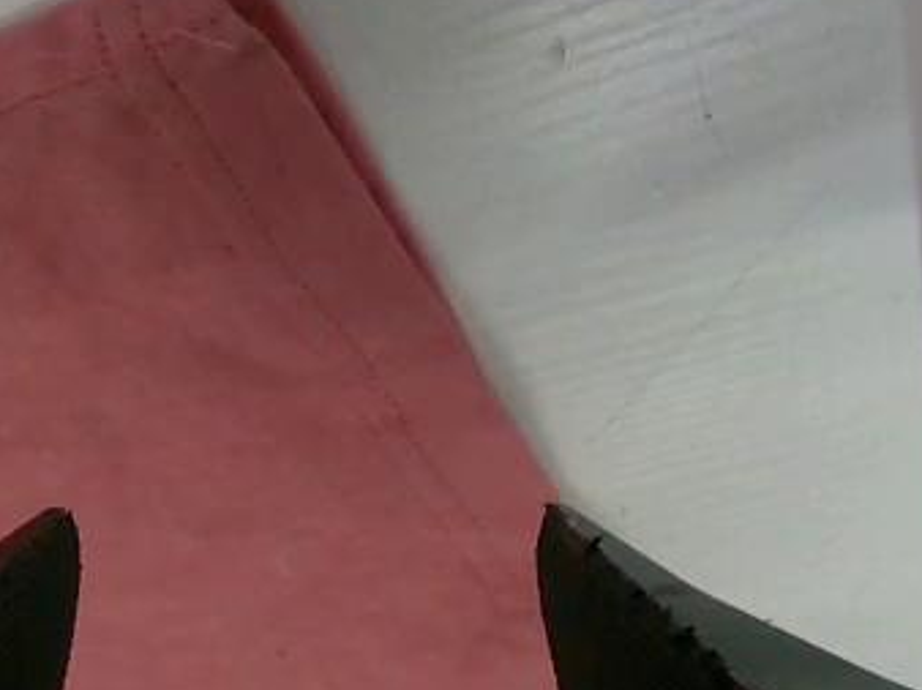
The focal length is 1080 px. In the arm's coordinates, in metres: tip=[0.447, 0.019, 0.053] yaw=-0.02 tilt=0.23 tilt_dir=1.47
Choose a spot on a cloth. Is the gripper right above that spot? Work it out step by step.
Cloth: at (94, 271)
Going straight down, the gripper lands at: (306, 324)
Gap right in the picture ≈ -0.035 m
Gap up in the picture ≈ 0.011 m
Picture right, in the arm's axes = (cos(yaw), sin(yaw)) = (cos(-0.02), sin(-0.02)) = (1.000, -0.020)
Picture up, in the arm's axes = (-sin(yaw), cos(yaw)) = (0.020, 1.000)
Move = gap right · picture right + gap up · picture up = -0.035 · (1.000, -0.020) + 0.011 · (0.020, 1.000) = (-0.035, 0.012) m
Goal = tip + move = (0.447, 0.019) + (-0.035, 0.012) = (0.412, 0.031) m
Distance to move = √((-0.035)² + 0.012²) = 0.037 m
Lined up (within 0.02 m)? 0.037 ≥ 0.02, so no
